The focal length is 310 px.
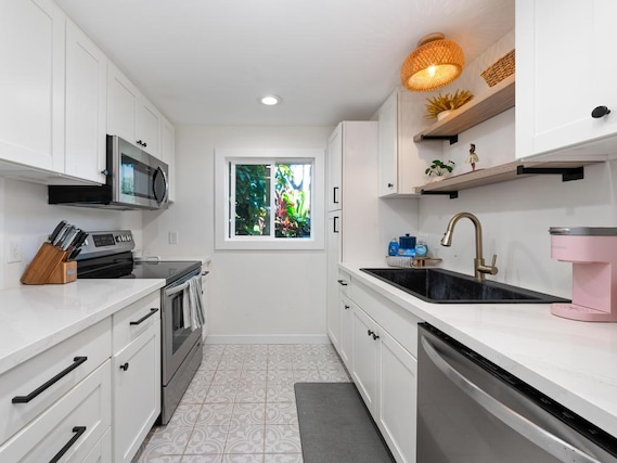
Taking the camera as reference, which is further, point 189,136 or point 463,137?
point 189,136

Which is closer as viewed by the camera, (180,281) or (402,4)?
(402,4)

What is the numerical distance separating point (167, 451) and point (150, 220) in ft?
6.96

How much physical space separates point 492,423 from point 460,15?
5.71ft

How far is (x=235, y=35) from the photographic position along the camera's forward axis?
5.52ft

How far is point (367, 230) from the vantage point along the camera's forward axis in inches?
103

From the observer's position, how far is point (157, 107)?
2688 mm

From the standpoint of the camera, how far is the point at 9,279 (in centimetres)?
152

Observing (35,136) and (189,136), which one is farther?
(189,136)

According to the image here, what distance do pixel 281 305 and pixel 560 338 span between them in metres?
2.60

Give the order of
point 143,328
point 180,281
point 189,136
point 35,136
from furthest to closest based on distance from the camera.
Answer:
point 189,136 → point 180,281 → point 143,328 → point 35,136

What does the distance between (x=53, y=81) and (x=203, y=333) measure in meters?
2.21

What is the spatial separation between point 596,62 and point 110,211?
2949 millimetres

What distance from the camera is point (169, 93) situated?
2.41 meters

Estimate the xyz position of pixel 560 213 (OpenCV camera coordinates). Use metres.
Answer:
(1.10, -0.08, 1.36)

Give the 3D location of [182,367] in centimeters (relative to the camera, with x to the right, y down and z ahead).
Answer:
(-88, 95, 213)

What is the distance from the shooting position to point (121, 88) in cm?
205

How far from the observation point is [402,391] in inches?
52.2

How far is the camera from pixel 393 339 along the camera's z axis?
56.8 inches

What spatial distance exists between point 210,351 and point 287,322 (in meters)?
0.79

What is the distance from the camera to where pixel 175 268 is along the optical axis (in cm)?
224

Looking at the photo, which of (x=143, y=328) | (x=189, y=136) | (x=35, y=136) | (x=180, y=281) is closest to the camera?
(x=35, y=136)

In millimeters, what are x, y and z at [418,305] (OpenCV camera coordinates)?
(415, 281, 1177)
